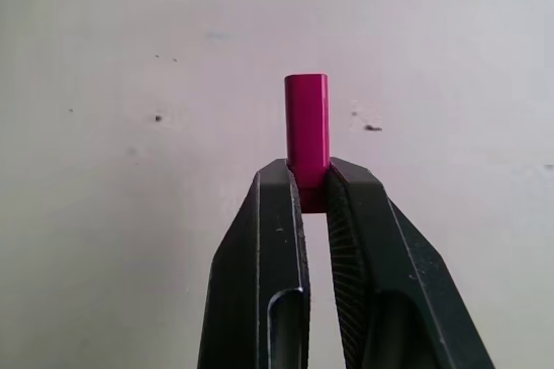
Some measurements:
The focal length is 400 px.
Please estimate the real-world length of the cap, taking its longest visible dimension.
a) 3 centimeters
b) 6 centimeters
a
Estimate the distance from the camera to the cap.
a) 3 centimeters
b) 9 centimeters
c) 5 centimeters
d) 1 centimeter
b
